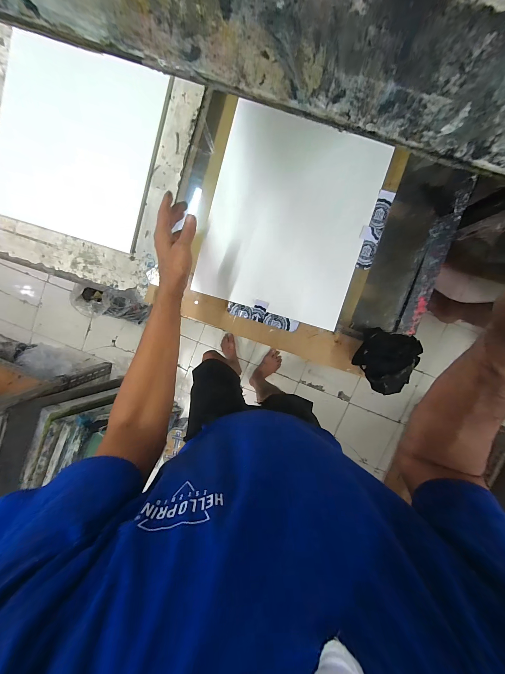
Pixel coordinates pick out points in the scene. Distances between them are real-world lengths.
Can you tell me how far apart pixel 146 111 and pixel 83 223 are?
1.138ft

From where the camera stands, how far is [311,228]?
0.53 m

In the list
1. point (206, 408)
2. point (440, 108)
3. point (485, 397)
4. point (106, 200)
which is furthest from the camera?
point (106, 200)

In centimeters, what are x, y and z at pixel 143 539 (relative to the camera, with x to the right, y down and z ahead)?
(-8.3, 15.3, 18.5)

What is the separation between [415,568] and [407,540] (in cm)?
2.4

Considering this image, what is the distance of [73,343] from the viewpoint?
138.5cm

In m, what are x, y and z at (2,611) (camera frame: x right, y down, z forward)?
(-0.141, 0.154, 0.138)

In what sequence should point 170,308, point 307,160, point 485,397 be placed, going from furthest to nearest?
point 307,160, point 170,308, point 485,397

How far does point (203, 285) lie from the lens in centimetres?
53.7

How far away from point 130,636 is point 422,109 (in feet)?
0.92

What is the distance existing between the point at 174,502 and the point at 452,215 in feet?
2.20

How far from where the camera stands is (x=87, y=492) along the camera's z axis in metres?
0.22

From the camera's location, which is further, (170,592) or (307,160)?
(307,160)

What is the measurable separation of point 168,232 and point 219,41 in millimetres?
349

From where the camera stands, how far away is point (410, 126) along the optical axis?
90 mm

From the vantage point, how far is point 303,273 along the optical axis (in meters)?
0.54

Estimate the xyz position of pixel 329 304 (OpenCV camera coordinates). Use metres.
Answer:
(0.166, -0.071, 0.532)

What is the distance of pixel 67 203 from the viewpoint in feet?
2.12

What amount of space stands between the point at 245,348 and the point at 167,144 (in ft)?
3.23

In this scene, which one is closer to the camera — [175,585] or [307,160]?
[175,585]

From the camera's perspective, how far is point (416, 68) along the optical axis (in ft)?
0.26

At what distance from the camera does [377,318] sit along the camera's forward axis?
1.722 feet

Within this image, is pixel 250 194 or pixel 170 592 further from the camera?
pixel 250 194
